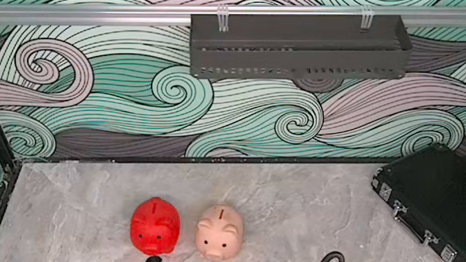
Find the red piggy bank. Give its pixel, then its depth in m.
(155, 225), 0.994 m
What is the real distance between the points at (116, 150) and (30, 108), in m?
0.218
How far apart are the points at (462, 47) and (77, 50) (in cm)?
80.8
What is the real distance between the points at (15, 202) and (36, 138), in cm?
17.9
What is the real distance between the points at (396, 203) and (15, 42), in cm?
88.0
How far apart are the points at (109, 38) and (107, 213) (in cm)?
37.9
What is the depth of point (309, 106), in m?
1.176
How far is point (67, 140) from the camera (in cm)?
122.4
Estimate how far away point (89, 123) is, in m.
1.176
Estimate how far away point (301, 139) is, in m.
1.243
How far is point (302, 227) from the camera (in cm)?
110.5
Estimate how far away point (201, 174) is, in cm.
121.8
